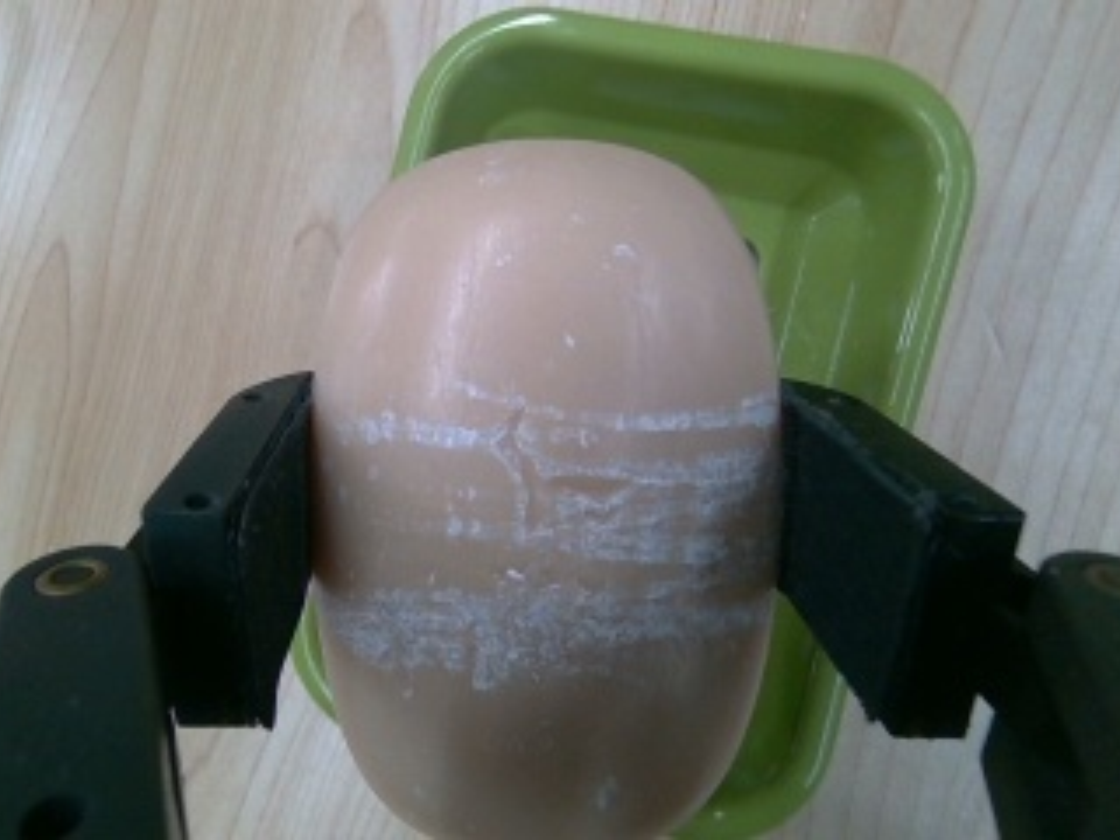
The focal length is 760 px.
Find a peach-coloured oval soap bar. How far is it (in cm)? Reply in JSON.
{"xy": [547, 397], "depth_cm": 7.3}
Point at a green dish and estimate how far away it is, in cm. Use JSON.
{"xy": [820, 138], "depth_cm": 12.6}
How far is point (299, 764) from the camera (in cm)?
16.7
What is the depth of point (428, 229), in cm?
7.8
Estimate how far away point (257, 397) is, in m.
0.091
